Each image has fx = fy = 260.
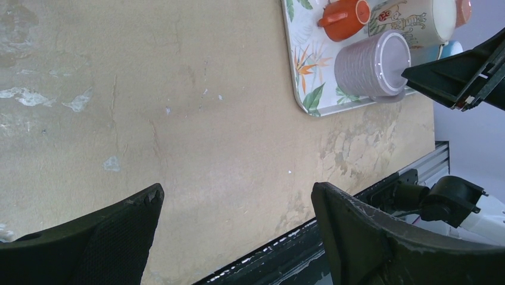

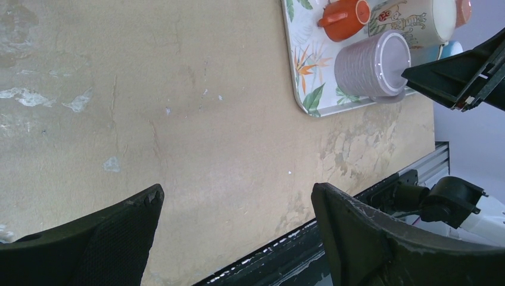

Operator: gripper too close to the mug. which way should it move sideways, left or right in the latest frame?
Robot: Left
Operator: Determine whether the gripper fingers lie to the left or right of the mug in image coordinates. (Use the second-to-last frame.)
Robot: Left
